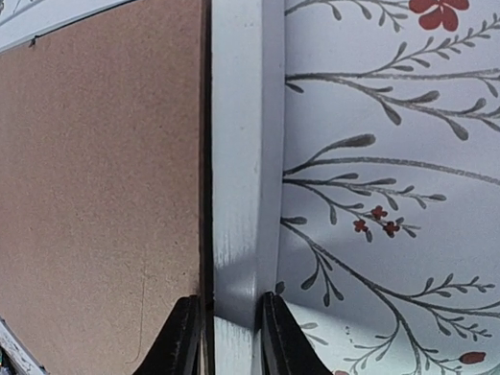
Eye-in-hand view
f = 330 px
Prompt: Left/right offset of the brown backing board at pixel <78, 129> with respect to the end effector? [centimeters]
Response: Left by 6.5 centimeters

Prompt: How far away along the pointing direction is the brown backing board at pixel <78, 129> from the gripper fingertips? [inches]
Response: About 2.3 inches

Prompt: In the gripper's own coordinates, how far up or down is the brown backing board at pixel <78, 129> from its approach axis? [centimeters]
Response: Up by 3.6 centimeters

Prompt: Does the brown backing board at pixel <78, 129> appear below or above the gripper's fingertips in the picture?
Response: Above

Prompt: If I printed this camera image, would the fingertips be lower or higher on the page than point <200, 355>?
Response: Higher

